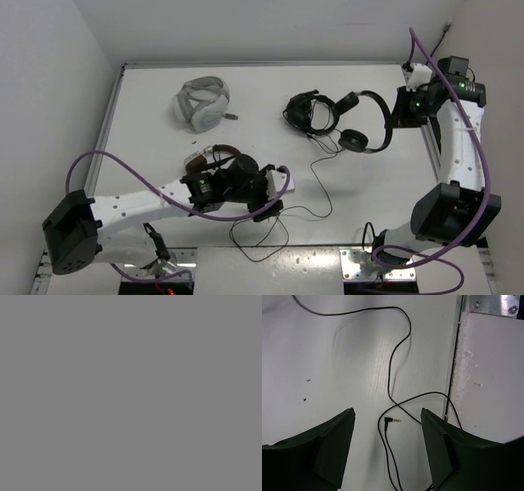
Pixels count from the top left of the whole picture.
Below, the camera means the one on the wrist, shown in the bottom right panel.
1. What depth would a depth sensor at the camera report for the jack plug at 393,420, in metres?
0.271
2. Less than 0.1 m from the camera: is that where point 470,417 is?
No.
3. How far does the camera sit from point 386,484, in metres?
0.266
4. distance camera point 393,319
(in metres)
0.281
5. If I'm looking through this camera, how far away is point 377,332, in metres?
0.280
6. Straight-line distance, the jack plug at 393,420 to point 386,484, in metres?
0.107
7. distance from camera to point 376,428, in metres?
0.271
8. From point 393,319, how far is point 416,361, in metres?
0.084
